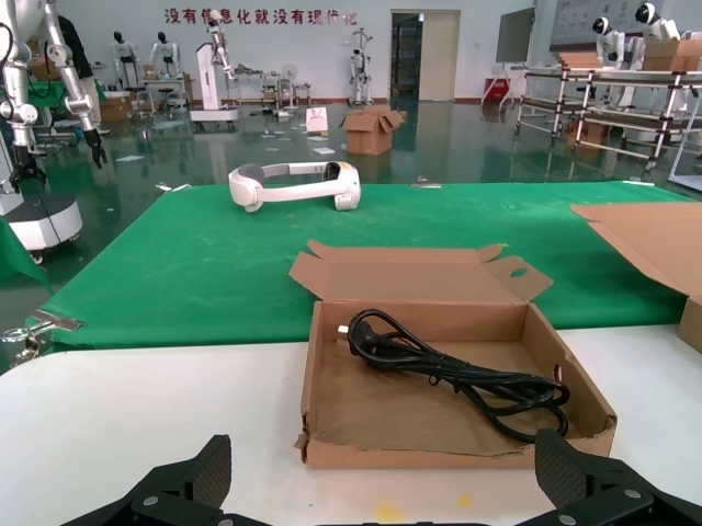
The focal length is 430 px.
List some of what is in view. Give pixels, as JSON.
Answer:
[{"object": "white headset", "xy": [294, 184]}]

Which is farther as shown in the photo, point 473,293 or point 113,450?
point 473,293

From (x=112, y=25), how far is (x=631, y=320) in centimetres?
695.3

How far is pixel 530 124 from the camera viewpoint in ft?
17.176

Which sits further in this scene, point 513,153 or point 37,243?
point 513,153

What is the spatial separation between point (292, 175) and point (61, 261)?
70.72 inches

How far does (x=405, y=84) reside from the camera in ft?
21.448

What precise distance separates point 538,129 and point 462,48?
2.088 m

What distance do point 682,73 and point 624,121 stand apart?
1.803 ft

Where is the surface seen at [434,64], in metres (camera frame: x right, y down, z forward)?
(1.294, -2.933, 6.376)

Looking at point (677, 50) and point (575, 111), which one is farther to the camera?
point (575, 111)

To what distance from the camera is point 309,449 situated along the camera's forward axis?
0.300 metres

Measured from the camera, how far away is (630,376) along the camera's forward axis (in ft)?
1.379

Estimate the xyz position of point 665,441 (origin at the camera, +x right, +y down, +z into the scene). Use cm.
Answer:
(25.9, 14.7, 34.7)

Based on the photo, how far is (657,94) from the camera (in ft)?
13.041

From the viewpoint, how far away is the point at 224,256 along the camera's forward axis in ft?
2.310

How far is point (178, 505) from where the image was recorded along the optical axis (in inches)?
4.16

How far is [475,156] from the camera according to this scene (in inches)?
159.46
